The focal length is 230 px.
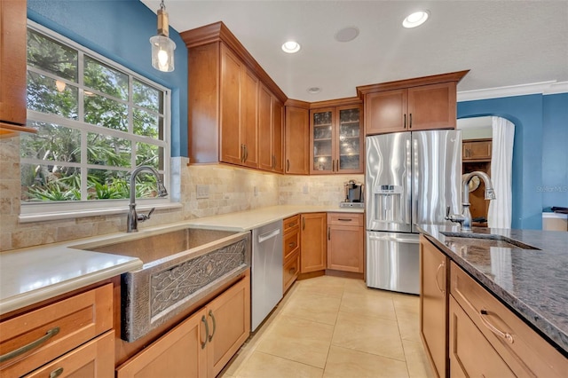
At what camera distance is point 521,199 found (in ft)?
9.78

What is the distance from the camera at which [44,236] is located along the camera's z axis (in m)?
1.12

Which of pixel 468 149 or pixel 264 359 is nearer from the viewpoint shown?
pixel 264 359

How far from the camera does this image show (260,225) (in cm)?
179

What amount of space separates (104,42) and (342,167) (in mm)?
2765

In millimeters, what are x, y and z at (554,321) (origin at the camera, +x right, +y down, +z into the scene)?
(534, 262, 459)

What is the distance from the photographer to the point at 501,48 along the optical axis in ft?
6.74

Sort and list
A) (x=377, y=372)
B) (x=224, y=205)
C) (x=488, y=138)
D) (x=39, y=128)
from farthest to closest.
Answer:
(x=488, y=138) > (x=224, y=205) > (x=377, y=372) > (x=39, y=128)

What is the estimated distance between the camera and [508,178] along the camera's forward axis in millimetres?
3145

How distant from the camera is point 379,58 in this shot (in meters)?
2.20

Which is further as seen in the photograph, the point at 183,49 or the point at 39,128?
the point at 183,49

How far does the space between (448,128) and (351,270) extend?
198cm

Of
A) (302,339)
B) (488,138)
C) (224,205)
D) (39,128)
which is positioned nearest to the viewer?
(39,128)

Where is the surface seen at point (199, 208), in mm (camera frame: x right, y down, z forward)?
(-761, 171, 2086)

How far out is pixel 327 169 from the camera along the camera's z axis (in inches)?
133

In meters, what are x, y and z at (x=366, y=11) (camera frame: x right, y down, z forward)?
(0.58, -1.24, 1.62)

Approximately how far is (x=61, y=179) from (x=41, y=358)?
1028 millimetres

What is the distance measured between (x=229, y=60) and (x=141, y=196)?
4.36 ft

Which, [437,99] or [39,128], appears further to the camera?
[437,99]

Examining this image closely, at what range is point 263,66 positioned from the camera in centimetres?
238

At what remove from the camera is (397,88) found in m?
2.70

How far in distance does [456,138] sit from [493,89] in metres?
1.23

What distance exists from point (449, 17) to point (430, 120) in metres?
1.12
